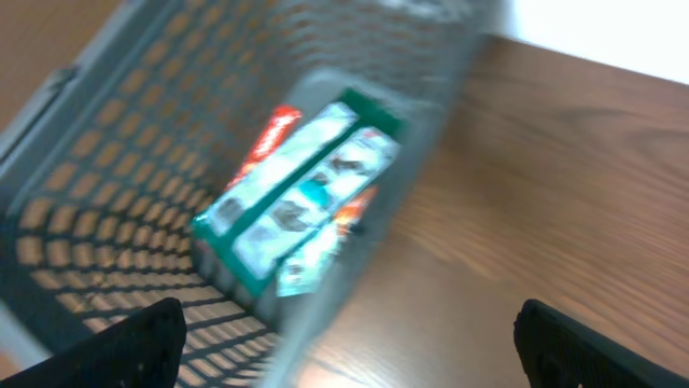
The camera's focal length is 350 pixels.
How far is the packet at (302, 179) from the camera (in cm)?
46.8
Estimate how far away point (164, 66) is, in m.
0.35
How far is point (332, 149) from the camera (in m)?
0.47
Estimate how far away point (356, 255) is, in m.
0.20
